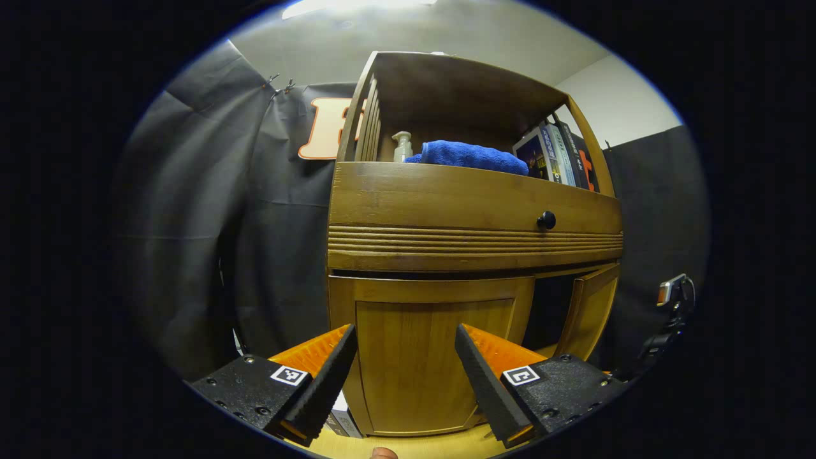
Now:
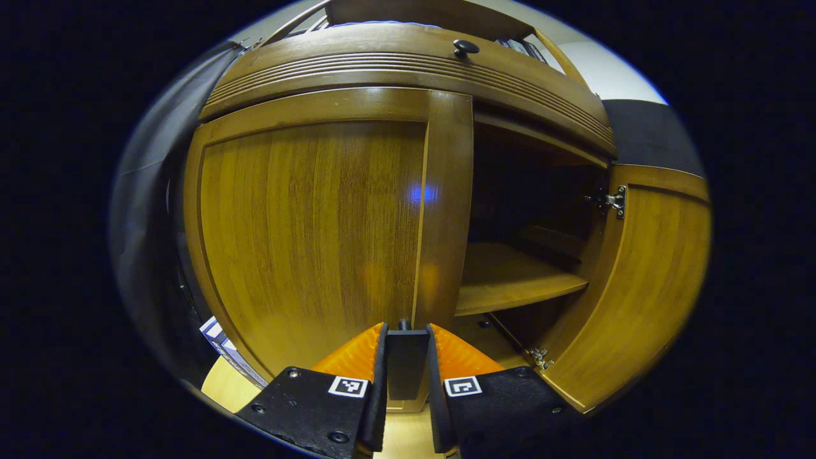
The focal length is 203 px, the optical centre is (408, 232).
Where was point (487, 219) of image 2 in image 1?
hidden
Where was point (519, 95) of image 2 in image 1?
[572, 257]
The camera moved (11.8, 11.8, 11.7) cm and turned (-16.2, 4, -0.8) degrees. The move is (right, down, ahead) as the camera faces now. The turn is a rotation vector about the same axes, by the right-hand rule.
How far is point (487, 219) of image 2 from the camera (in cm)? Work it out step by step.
In image 1: hidden, so can't triangulate
Depth by eye ≈ 51.1 cm
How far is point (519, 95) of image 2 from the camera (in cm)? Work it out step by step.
In image 1: (572, 257)
Lens distortion: too large to triangulate
Depth by eye ≈ 12.2 cm
